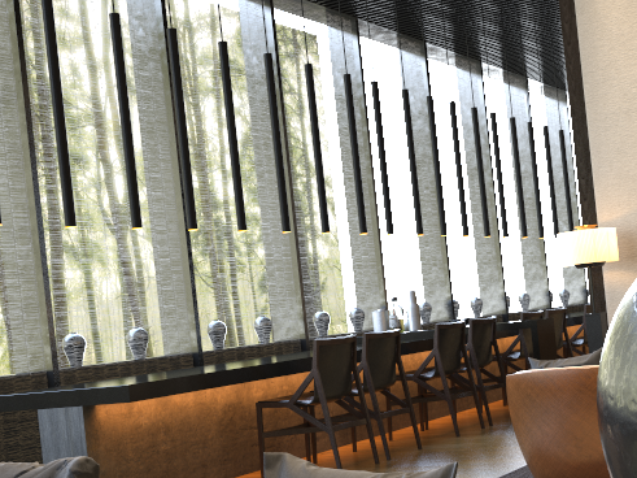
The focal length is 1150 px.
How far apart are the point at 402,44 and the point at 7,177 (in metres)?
5.85

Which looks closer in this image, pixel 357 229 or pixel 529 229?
pixel 357 229

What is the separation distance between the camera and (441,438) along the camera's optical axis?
8.14 m

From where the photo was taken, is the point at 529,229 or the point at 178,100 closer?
the point at 178,100

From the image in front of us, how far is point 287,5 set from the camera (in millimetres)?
11150

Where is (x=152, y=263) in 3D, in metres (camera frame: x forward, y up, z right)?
(28.55, -0.61, -3.98)

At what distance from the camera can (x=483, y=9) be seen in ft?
38.9

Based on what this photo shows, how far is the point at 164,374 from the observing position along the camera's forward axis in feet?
23.7

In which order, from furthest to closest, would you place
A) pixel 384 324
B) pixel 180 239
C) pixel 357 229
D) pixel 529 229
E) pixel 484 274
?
pixel 529 229, pixel 484 274, pixel 357 229, pixel 384 324, pixel 180 239

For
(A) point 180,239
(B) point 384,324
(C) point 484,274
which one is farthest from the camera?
(C) point 484,274

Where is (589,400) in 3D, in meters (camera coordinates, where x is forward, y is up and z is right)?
(4.96, -0.71, 1.20)

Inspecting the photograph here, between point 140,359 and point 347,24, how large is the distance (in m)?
4.67

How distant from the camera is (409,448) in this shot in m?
7.74

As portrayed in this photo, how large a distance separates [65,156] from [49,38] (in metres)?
0.64

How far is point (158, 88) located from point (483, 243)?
5777 mm

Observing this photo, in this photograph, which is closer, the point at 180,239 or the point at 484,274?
the point at 180,239

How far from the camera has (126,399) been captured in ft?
20.1

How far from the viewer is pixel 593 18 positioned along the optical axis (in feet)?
24.4

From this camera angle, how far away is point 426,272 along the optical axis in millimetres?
13023

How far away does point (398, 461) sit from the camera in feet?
23.4

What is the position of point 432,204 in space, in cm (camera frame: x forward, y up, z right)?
(1298, 39, 129)

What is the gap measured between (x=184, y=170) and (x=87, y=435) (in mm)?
1859

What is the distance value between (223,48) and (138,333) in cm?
221
